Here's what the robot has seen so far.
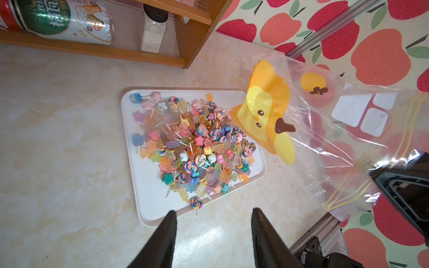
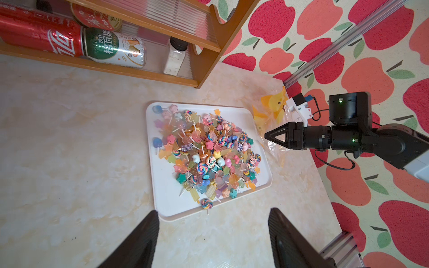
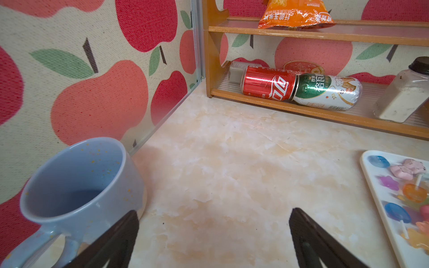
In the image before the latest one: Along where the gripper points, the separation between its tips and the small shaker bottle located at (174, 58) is 0.358 m.
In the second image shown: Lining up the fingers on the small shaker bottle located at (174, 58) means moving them 0.096 m left and 0.072 m up.
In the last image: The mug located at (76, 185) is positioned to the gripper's left.
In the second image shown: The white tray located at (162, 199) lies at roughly 0.327 m from the camera.
